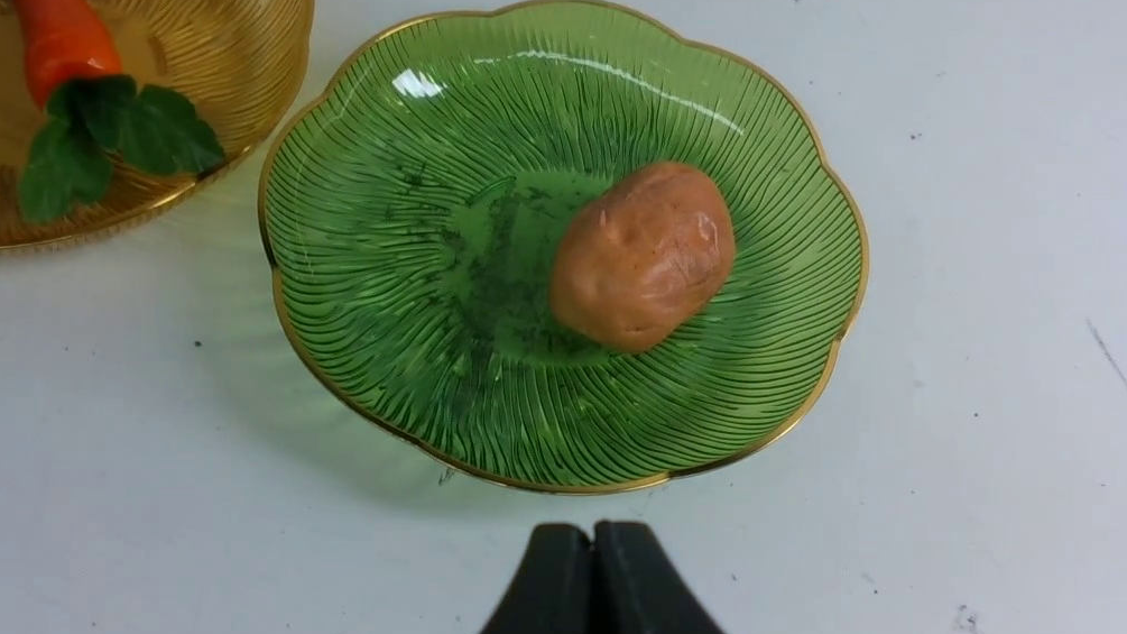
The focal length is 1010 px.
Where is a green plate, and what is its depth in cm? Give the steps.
Pixel: (379, 204)
Opposite edges: (290, 126), (833, 367)
Size in the image = sqrt((833 - 290)**2 + (367 - 126)**2) = 594 px
Physical size ~ 24.5 cm
Depth = focal length * physical size / size in the image = 1010 * 24.5 / 594 = 41.7 cm
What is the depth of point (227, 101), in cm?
47.7
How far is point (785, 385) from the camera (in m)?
0.407
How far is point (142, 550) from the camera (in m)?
0.376
